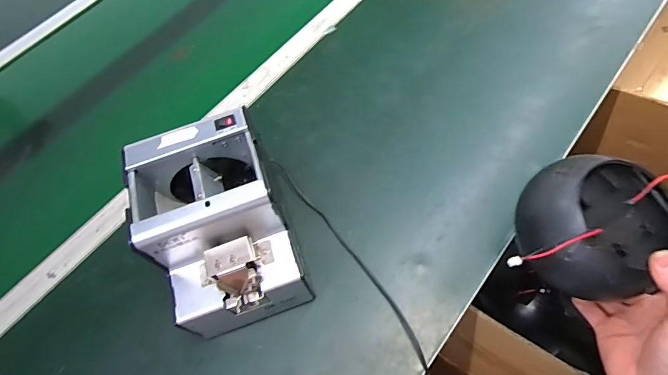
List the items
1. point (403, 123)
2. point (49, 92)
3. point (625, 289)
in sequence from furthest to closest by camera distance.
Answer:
1. point (49, 92)
2. point (403, 123)
3. point (625, 289)

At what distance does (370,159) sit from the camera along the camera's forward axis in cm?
53.9

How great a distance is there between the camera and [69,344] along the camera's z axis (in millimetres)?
471

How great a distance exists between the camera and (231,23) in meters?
1.03

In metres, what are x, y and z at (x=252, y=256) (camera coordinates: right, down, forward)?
(-0.077, 0.065, 0.378)

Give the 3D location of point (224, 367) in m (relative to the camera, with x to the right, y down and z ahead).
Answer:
(-0.116, 0.192, 0.427)

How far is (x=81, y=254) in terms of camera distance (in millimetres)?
529

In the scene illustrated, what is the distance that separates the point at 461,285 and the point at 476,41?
0.37 m

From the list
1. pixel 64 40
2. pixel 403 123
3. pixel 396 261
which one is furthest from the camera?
pixel 64 40

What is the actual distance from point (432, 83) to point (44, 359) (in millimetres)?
600

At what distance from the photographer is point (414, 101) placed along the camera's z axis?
567 millimetres

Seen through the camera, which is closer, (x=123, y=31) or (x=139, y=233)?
(x=139, y=233)

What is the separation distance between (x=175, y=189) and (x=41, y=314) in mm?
257

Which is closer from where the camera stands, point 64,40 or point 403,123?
point 403,123

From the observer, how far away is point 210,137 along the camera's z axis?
389 mm

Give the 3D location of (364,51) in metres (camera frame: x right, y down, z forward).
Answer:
(0.046, -0.209, 0.619)

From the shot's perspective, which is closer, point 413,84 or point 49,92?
point 413,84

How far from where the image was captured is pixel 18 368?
467 millimetres

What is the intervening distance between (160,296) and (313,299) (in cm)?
18.4

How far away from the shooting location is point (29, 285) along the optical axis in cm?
51.2

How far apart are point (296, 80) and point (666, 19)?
1.72m

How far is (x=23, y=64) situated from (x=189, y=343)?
0.76 m

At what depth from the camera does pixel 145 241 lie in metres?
0.35
